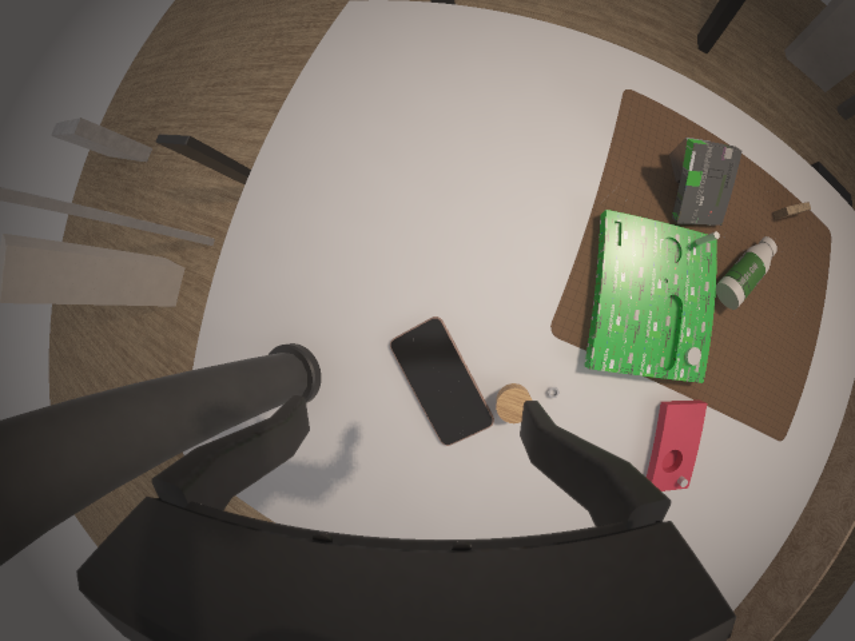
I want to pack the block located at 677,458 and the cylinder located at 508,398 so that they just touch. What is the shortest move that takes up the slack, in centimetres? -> 18
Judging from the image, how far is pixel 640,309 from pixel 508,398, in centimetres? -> 19
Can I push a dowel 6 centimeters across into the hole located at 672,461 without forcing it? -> No.
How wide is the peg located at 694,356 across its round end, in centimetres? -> 2
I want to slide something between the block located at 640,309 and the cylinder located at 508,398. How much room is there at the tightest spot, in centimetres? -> 8
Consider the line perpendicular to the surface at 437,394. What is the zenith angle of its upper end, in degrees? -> 0
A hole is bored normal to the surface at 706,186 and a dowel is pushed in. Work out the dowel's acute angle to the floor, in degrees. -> 43
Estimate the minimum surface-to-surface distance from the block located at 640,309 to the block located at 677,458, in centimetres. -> 3
